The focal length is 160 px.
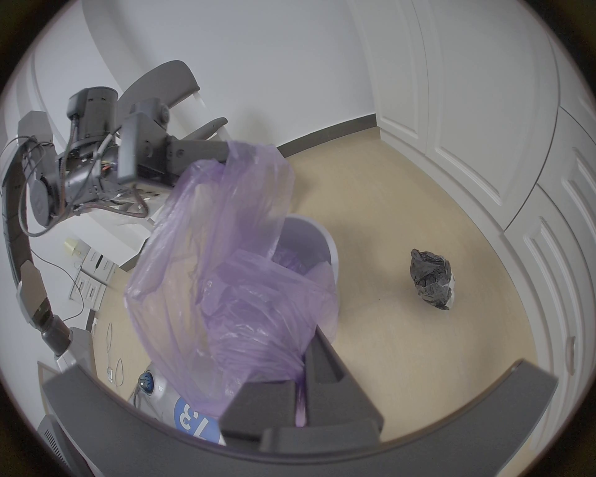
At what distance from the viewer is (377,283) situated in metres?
0.398

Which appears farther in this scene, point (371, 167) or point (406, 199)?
point (371, 167)

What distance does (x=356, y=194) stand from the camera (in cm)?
60.7

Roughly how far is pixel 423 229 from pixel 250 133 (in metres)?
1.023

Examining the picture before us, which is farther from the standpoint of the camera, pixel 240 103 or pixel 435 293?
pixel 240 103

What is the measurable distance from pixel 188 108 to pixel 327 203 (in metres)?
0.980

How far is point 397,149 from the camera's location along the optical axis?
0.677 metres

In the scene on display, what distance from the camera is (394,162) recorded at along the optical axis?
2.090 ft

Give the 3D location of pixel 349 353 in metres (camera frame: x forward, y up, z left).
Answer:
(0.324, -0.274, -0.125)

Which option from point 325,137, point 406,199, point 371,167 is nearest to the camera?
point 406,199

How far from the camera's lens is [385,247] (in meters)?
0.447

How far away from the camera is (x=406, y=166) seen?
599 millimetres

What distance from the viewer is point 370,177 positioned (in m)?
0.634

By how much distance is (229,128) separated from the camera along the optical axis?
31.70 inches

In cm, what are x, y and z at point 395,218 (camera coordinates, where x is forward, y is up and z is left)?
(48.6, 7.0, -32.6)

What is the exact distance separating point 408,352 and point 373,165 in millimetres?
737

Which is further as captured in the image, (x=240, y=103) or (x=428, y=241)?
(x=240, y=103)

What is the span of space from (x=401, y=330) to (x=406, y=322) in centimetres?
2.4

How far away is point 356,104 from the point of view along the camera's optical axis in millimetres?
778

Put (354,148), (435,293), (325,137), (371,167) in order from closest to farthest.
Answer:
(435,293)
(371,167)
(354,148)
(325,137)

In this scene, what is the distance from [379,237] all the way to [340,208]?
0.622 ft

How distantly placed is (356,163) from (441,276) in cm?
66.1

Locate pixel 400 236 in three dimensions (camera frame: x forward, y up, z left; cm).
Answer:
(44.4, 0.7, -31.8)
